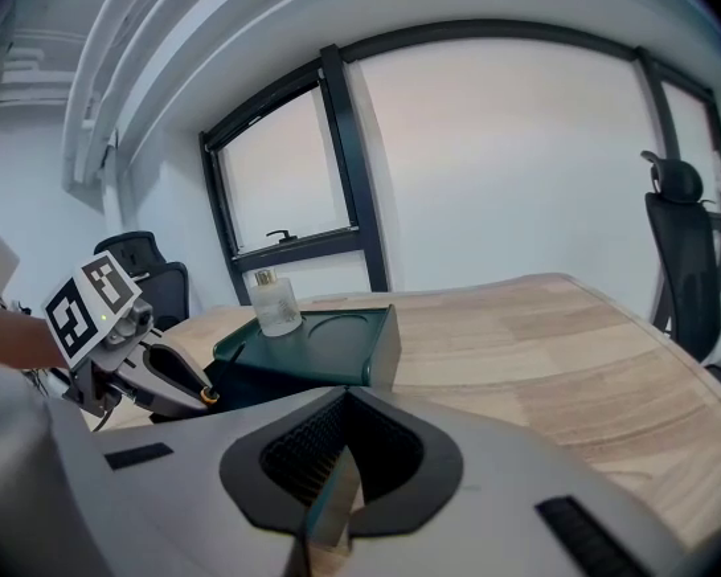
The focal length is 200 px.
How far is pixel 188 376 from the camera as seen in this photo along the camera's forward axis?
17.7 cm

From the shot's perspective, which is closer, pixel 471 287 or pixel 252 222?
pixel 471 287

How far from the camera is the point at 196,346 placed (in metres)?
0.439

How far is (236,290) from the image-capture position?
3.637 feet

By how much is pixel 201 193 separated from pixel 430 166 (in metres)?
1.203

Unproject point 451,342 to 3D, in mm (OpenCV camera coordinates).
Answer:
(143, 84, 295)

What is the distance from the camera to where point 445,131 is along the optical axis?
0.636 meters

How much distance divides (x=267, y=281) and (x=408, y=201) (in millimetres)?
697

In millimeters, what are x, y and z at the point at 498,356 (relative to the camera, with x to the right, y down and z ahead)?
(189, 94, 238)

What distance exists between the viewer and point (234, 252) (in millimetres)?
1056

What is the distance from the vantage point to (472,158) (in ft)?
2.117

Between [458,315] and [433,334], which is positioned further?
[458,315]

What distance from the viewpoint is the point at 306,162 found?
0.814 metres

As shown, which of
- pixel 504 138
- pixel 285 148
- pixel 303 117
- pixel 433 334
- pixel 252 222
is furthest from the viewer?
pixel 252 222

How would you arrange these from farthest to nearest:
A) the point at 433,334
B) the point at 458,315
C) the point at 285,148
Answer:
the point at 285,148
the point at 458,315
the point at 433,334

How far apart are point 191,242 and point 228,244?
0.725 ft

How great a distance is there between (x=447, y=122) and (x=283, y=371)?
958 mm

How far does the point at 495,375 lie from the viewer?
0.211 metres

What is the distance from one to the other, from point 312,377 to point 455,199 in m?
0.819

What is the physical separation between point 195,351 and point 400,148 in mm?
986

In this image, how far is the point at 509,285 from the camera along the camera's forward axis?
0.438m

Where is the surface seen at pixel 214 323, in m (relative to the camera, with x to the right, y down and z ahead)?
(-0.501, 0.123, 0.591)
